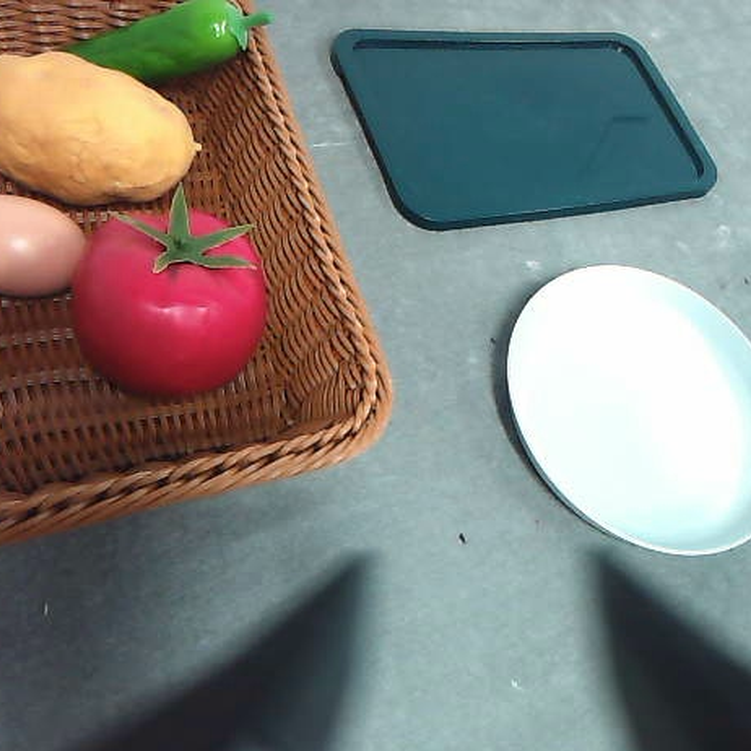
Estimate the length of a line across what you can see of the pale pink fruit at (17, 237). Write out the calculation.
Actual span ≈ 4.2 cm
Endpoints: (17, 197), (17, 296)
Apparent span = 296 − 197 = 99 px
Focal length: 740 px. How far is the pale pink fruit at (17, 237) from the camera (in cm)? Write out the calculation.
Distance = focal length × actual span ÷ apparent span = 740 × 4.2 ÷ 99 = 31.4 cm
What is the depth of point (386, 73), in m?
0.50
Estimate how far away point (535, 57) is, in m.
0.57
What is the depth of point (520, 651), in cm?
35.6
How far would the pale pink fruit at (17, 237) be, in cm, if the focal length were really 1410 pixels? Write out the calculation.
Distance = focal length × actual span ÷ apparent span = 1410 × 4.2 ÷ 99 = 59.8 cm
